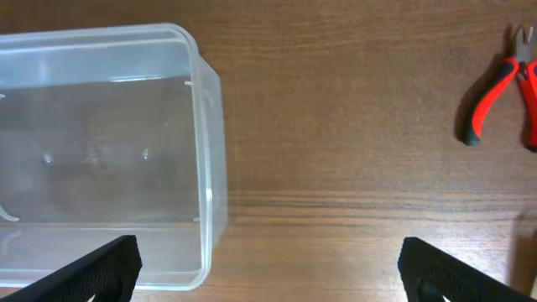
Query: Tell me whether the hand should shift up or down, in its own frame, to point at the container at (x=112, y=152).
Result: down
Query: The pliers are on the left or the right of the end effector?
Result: right
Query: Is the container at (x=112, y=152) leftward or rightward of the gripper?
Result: left
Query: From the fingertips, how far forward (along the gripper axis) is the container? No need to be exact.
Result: about 20 cm
